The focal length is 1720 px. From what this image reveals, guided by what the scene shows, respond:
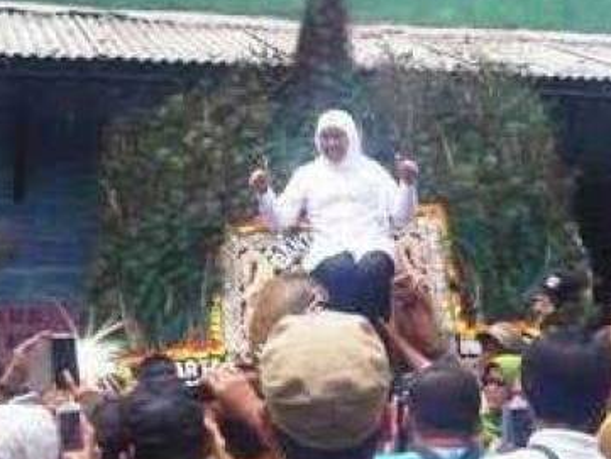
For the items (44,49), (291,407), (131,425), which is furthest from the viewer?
(44,49)

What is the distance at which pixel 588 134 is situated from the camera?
14.2 meters

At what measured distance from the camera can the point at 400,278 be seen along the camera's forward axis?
26.4 feet

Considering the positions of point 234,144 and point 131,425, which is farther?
point 234,144

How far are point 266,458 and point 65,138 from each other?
30.8 ft

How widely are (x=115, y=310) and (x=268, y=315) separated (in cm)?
633

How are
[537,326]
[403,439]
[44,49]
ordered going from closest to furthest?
[403,439]
[537,326]
[44,49]

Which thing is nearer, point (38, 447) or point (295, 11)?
point (38, 447)

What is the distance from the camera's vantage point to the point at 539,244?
11449 mm

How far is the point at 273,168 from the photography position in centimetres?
1100

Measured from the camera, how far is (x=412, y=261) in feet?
33.8

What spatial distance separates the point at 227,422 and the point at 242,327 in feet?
19.2

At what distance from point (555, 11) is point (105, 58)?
198 inches

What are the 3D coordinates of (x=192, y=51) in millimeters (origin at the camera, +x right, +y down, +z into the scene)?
(-799, -1252, 12159)

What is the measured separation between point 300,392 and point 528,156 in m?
9.18

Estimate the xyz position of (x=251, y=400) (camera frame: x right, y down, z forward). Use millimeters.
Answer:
(-128, 405, 4086)

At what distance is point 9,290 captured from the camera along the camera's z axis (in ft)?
42.9

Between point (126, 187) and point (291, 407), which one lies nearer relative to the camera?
point (291, 407)

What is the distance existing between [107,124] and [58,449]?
28.8ft

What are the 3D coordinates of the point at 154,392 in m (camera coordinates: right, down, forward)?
(-0.32, 0.34, 3.65)

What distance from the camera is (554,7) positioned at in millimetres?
15136

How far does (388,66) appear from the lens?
1142cm

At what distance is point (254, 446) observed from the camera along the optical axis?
4.17 m
